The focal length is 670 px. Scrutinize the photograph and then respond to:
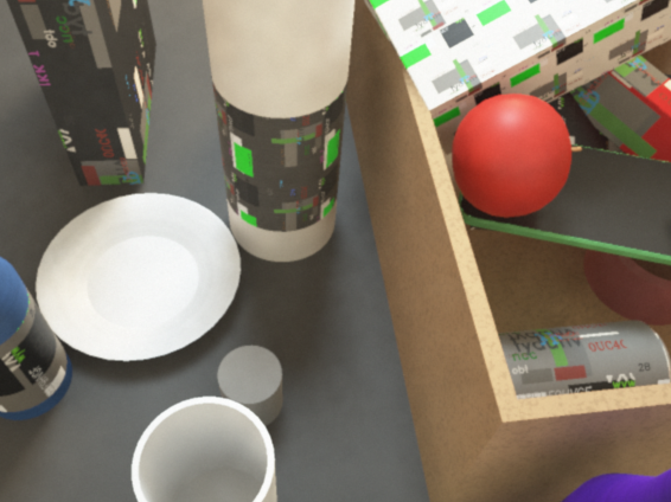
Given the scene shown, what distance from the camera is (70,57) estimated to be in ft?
1.537

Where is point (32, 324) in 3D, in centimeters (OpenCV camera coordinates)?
(-18.2, 4.5, 40.2)

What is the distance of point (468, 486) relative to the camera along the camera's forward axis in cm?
37.3

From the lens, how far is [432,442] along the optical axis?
419 millimetres

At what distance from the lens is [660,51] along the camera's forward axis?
25.14 inches

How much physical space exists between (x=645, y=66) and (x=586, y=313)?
18.4cm

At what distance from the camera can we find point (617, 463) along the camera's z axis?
376mm

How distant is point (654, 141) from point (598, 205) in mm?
77

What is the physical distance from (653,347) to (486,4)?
0.788 feet

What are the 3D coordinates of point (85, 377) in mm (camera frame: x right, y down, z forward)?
(-178, 90, 474)

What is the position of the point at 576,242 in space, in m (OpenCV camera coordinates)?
(0.150, -0.005, 0.424)

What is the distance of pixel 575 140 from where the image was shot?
488 mm

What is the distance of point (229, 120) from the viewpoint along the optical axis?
433mm

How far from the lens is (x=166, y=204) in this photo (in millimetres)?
548

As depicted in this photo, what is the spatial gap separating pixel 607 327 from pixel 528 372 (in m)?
0.072

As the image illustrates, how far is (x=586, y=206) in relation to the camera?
435 millimetres
